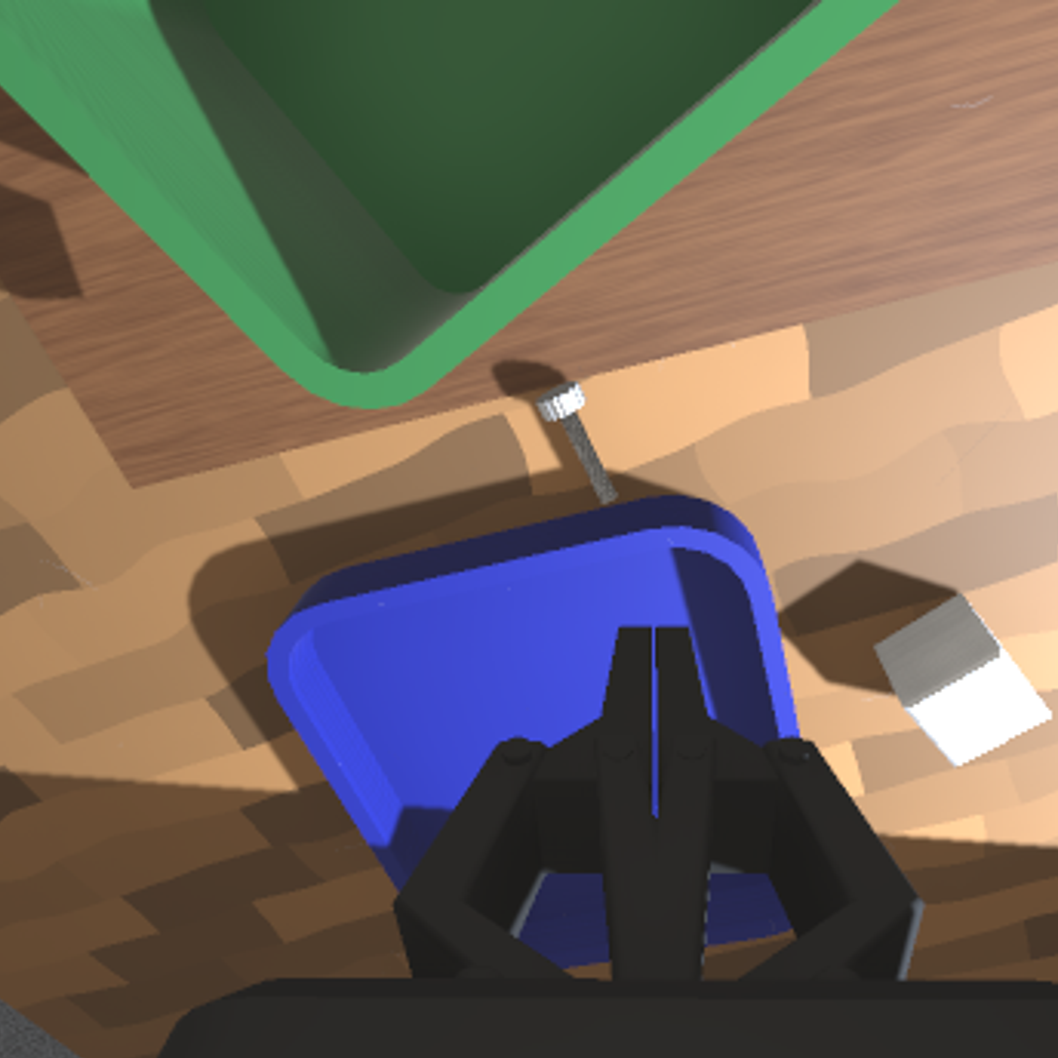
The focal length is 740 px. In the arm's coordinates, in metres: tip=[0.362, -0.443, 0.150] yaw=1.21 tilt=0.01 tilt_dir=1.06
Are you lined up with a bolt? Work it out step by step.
Bolt: pixel (576, 432)
Spot straight below the gripper: (647, 458)
Offset right in the image ≈ -0.022 m
Offset up in the image ≈ 0.013 m
Image right, in the arm's axes = (cos(yaw), sin(yaw)) = (cos(1.21), sin(1.21)) = (0.353, 0.936)
Image up, in the arm's axes = (-sin(yaw), cos(yaw)) = (-0.936, 0.353)
Move = offset right × image right + offset up × image up = -0.022 × (0.353, 0.936) + 0.013 × (-0.936, 0.353) = (-0.020, -0.016) m
New position = tip + move = (0.362, -0.443) + (-0.020, -0.016) = (0.342, -0.459) m
Length of the move = √((-0.020)² + (-0.016)²) = 0.026 m
Lined up (within 0.02 m)? 0.026 ≥ 0.02, so no
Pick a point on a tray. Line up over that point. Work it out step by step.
Tray: pixel (527, 675)
Spot straight below the gripper: (647, 458)
Offset right in the image ≈ -0.047 m
Offset up in the image ≈ -0.087 m
Image right, in the arm's axes = (cos(yaw), sin(yaw)) = (cos(1.21), sin(1.21)) = (0.353, 0.936)
Image up, in the arm's axes = (-sin(yaw), cos(yaw)) = (-0.936, 0.353)
Move = offset right × image right + offset up × image up = -0.047 × (0.353, 0.936) + (-0.087) × (-0.936, 0.353) = (0.065, -0.075) m
New position = tip + move = (0.362, -0.443) + (0.065, -0.075) = (0.427, -0.518) m
Length of the move = √(0.065² + (-0.075)²) = 0.099 m
Lined up to begin with (within 0.02 m)? 0.099 ≥ 0.02, so no
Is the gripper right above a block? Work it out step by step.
Block: pixel (958, 681)
Spot straight below the gripper: (647, 458)
Offset right in the image ≈ 0.101 m
Offset up in the image ≈ -0.066 m
Image right, in the arm's axes = (cos(yaw), sin(yaw)) = (cos(1.21), sin(1.21)) = (0.353, 0.936)
Image up, in the arm's axes = (-sin(yaw), cos(yaw)) = (-0.936, 0.353)
Move = offset right × image right + offset up × image up = 0.101 × (0.353, 0.936) + (-0.066) × (-0.936, 0.353) = (0.097, 0.071) m
New position = tip + move = (0.362, -0.443) + (0.097, 0.071) = (0.459, -0.372) m
Length of the move = √(0.097² + 0.071²) = 0.120 m
Lined up (within 0.02 m)? 0.120 ≥ 0.02, so no
